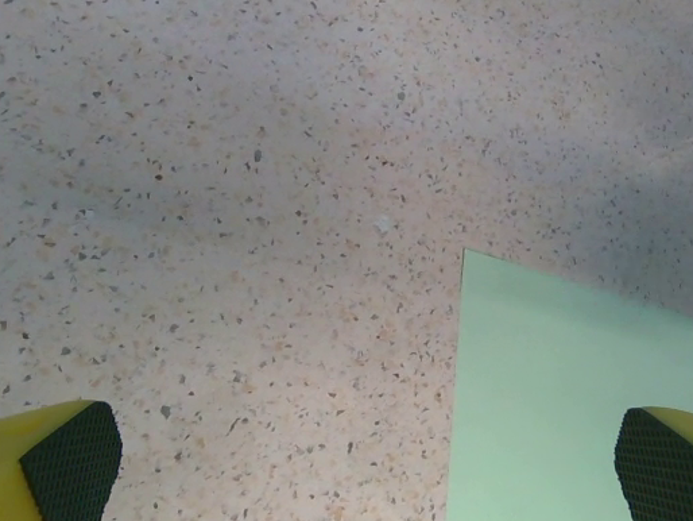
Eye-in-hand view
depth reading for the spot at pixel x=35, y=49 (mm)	191
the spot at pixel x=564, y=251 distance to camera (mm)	288
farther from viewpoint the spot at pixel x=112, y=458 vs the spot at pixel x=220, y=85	spot at pixel x=220, y=85
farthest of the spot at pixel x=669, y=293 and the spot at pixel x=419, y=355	spot at pixel x=669, y=293
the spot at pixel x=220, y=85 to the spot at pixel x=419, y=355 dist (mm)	145
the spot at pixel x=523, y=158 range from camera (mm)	290
